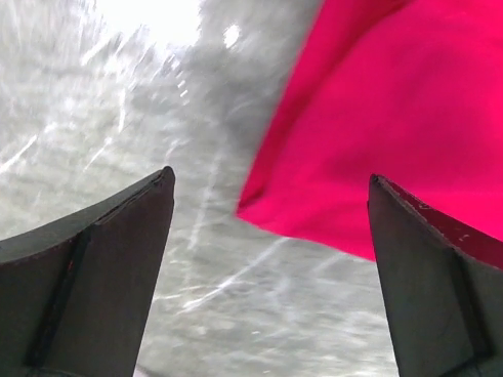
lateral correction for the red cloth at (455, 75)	7.7 cm to the right
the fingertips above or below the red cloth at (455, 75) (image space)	below
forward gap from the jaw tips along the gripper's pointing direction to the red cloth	4.7 cm
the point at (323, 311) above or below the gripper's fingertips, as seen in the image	below
